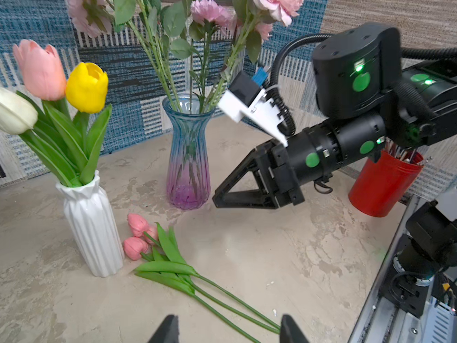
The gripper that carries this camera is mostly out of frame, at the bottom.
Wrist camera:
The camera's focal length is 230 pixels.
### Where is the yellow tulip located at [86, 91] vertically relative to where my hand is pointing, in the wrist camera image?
In gripper coordinates, the vertical delta from the gripper's pointing axis to the yellow tulip located at [86, 91] is 0.071 m up.

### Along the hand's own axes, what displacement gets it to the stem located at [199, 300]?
The fingertips will meet the stem located at [199, 300] after a gripper-frame move of 0.054 m to the left, 0.236 m down and 0.212 m forward.

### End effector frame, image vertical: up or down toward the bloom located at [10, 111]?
For the jaws to point directly at the bloom located at [10, 111], the camera frame direction is up.

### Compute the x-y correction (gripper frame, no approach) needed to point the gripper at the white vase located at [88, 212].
Aligning the claw with the white vase located at [88, 212] in the gripper's frame takes 0.194 m to the left and 0.074 m down.

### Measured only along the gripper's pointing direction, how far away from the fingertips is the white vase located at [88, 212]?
Measured along the approach axis, the fingertips are short of the white vase located at [88, 212] by 0.210 m.

